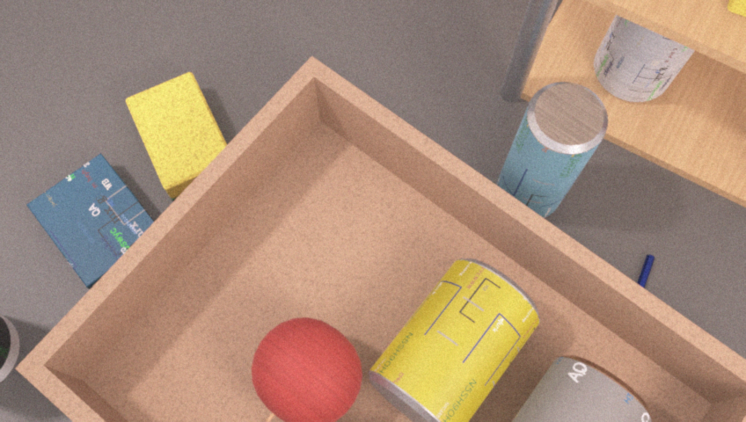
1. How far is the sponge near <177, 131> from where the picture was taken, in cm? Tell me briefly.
The depth is 59.8 cm.
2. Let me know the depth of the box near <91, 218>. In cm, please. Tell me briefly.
Approximately 57.7 cm.
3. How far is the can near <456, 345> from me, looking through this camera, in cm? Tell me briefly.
Maybe 49.1 cm.
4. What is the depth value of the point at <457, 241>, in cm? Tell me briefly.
That's 59.4 cm.
